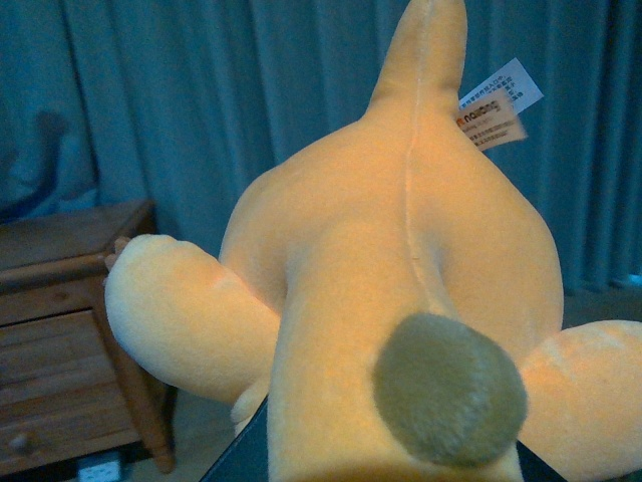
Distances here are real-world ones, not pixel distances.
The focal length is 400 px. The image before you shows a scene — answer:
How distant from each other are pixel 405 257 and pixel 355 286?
0.015 meters

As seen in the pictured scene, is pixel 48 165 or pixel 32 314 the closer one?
pixel 32 314

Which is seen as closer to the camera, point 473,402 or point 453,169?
point 473,402

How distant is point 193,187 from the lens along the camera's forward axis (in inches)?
36.40

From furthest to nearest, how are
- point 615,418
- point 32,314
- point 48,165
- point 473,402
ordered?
point 48,165 → point 32,314 → point 615,418 → point 473,402

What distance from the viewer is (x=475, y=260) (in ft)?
0.362

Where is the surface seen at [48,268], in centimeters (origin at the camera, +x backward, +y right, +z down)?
(-59.9, -41.3, 3.5)

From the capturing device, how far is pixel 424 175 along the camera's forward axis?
0.115 m

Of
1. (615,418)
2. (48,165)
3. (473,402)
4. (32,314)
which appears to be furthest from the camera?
(48,165)

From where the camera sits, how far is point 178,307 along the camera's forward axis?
4.60 inches

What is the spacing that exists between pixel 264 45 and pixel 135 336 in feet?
2.762

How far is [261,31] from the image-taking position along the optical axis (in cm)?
82.1

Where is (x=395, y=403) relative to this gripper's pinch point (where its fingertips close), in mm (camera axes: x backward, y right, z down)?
(42, 3, 1)

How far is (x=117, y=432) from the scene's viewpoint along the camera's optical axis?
719 mm

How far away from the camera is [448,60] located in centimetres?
14.2

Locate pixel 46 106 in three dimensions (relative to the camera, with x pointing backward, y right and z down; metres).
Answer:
(-0.817, -0.567, -0.286)

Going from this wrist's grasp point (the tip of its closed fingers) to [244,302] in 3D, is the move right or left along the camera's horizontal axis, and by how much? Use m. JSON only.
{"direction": "left", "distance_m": 0.030}

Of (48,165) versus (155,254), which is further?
(48,165)

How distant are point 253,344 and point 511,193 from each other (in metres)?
0.094

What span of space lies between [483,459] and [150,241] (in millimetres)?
114

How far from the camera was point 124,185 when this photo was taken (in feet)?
2.987

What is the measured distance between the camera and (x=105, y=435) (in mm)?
718

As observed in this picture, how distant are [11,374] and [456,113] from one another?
799 mm

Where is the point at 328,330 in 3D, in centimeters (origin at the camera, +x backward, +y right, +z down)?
(-6.8, 0.1, 1.4)

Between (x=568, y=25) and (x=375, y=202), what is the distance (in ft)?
3.523

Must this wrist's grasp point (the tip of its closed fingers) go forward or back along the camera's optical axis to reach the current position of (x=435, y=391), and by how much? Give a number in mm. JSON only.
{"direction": "back", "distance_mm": 44}

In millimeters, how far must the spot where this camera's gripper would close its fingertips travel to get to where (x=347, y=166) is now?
47
